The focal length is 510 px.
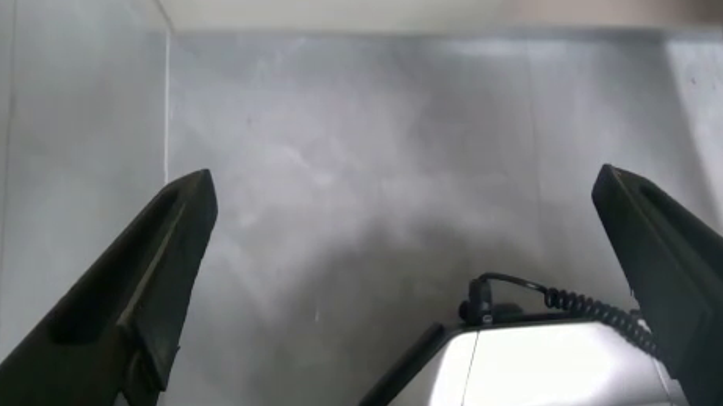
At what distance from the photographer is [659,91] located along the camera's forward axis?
85.9cm

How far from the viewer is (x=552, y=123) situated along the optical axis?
2.725ft

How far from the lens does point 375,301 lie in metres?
0.765

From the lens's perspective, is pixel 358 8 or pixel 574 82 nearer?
pixel 358 8

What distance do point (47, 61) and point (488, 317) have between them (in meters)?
0.470

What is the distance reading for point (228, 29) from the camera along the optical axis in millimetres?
638

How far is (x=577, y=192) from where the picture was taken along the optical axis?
81.9 cm

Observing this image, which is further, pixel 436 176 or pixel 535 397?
pixel 436 176

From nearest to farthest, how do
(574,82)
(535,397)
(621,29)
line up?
1. (535,397)
2. (621,29)
3. (574,82)

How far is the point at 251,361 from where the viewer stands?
73.6 cm

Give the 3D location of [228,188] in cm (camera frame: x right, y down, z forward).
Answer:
(-19.7, -2.2, 76.0)

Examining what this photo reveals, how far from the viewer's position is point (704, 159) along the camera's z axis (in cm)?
85.2

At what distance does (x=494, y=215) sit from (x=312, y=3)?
1.379 feet

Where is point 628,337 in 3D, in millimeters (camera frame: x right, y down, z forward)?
(280, 141, 527)

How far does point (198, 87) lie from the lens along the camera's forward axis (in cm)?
76.7

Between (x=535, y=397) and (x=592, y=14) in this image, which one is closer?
(x=535, y=397)

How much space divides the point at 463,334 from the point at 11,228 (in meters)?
0.406

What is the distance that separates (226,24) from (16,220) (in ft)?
1.167

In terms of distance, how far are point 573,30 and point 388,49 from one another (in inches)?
10.81

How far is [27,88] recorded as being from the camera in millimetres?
383

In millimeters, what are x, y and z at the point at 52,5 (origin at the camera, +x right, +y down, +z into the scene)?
(-250, -160, 414)

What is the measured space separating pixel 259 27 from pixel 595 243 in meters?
0.601

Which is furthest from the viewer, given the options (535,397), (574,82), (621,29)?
(574,82)
